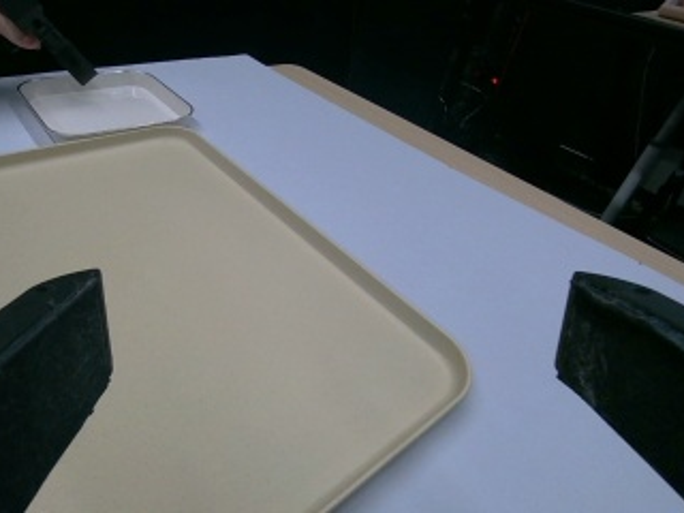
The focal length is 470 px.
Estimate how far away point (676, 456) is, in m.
0.07
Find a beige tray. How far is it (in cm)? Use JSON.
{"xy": [287, 375], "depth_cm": 26.8}
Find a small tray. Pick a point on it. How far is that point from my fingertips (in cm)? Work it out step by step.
Where the fingertips would meet: at (328, 283), depth ≈ 11.2 cm
Small tray: at (125, 101), depth ≈ 53.8 cm
Forward = object depth − fingertip depth = 53.8 − 11.2 = 42.6 cm
Right of the fingertips ≈ -20.3 cm
Down from the fingertips ≈ -18.6 cm
Total distance = √(forward² + right² + down²) = √(42.6² + (-20.3)² + (-18.6)²) = 50.7 cm
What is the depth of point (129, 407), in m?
0.24
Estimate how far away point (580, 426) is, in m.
0.27
